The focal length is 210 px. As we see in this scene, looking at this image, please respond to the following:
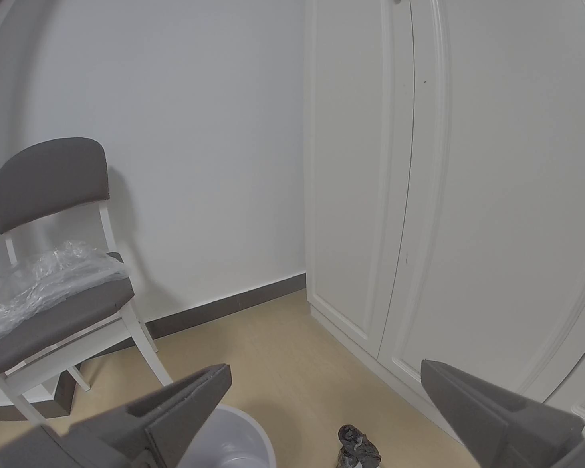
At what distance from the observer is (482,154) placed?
229 millimetres

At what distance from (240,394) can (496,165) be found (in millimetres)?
818

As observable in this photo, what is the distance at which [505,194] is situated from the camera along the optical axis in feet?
0.677

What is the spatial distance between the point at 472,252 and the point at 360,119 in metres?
0.371

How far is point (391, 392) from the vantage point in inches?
18.38

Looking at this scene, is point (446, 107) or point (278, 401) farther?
point (278, 401)

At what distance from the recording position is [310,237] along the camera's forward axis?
727mm

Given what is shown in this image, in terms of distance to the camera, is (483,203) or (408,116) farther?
(408,116)

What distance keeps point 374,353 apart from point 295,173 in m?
0.774

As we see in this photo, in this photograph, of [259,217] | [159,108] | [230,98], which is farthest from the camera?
[259,217]

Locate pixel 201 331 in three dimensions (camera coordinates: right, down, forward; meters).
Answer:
(-0.405, 0.408, 0.806)

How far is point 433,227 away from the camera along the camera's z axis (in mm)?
327

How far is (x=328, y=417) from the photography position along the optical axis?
1.395ft

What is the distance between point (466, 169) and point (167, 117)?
0.851m

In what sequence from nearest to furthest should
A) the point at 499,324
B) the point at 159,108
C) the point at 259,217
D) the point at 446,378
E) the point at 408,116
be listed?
the point at 446,378, the point at 499,324, the point at 408,116, the point at 159,108, the point at 259,217

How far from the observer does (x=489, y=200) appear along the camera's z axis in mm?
230

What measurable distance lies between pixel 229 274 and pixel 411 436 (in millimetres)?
879

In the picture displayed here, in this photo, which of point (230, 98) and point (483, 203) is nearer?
point (483, 203)

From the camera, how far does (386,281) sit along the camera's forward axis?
449 mm

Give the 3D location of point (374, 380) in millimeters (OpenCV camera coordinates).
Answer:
(253, 465, 521)

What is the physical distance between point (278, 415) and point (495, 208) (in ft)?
2.265

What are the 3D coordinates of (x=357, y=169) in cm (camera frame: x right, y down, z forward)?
(15.3, -16.0, 47.8)

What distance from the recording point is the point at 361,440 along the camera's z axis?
259 millimetres
